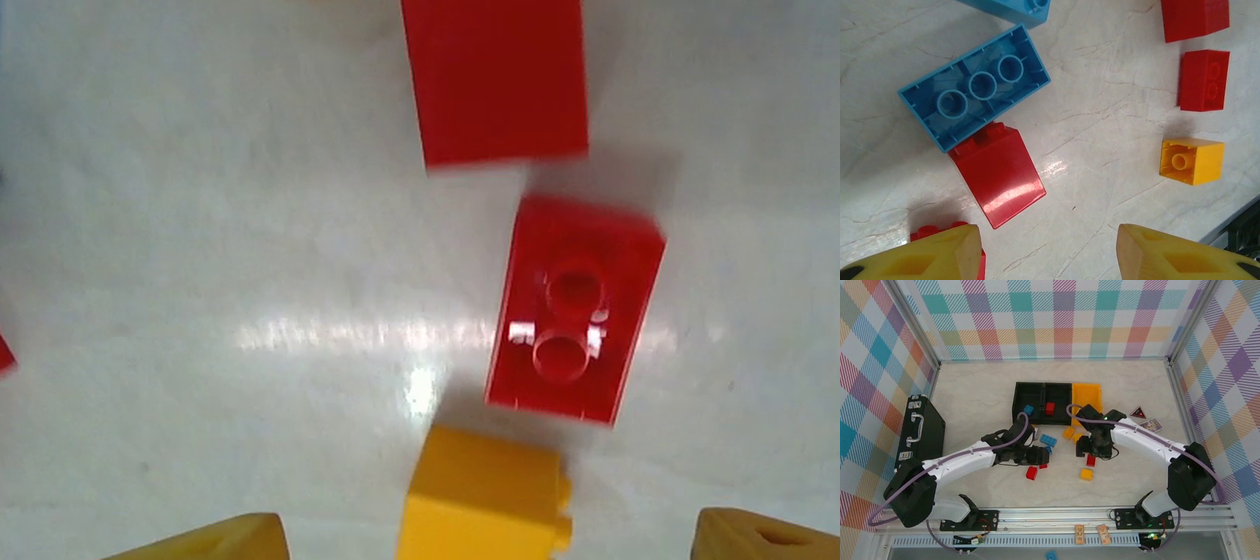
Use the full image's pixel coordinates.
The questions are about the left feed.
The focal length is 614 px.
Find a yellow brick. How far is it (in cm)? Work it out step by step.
Location: (482, 520)
Endpoints: (404, 501), (568, 539)
Apparent span = sqrt((568 - 404)^2 + (539 - 501)^2) = 168 px
Actual span: about 4.2 cm
Distance = focal length * actual span / apparent span = 614 * 4.2 / 168 = 15.4 cm
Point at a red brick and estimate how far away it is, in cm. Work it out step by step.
Location: (577, 311)
Endpoints: (556, 416), (595, 204)
Apparent span = sqrt((595 - 556)^2 + (416 - 204)^2) = 216 px
Actual span: about 5.1 cm
Distance = focal length * actual span / apparent span = 614 * 5.1 / 216 = 14.5 cm
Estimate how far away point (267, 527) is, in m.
0.086
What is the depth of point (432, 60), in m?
0.111
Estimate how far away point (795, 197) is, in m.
0.142
